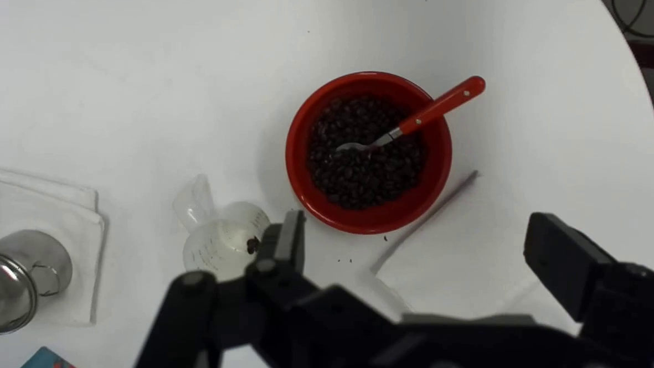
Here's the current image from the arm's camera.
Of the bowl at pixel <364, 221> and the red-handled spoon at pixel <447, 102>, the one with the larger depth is the bowl.
